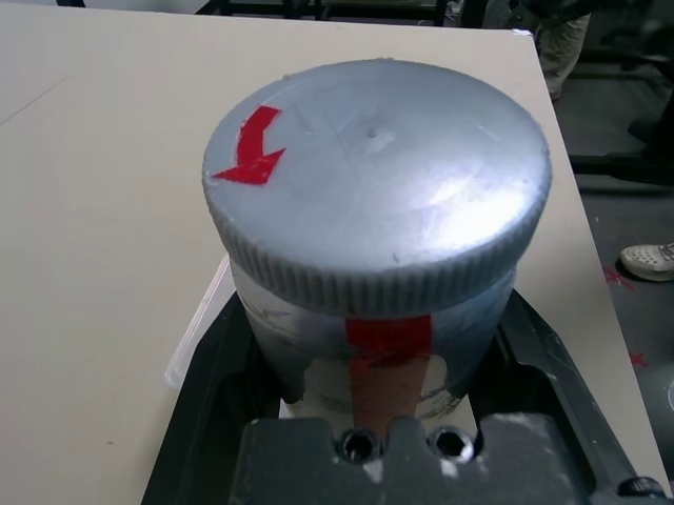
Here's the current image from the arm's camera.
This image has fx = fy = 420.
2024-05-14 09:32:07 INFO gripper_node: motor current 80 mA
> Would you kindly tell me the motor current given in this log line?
The logged motor current is 80 mA.
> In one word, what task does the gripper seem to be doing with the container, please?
Grasping
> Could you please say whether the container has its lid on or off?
Lid on.
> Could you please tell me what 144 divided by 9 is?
144 divided by 9 is 16.
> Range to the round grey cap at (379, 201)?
roughly 6.0 cm
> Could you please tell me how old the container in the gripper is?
Can't tell from the photo.
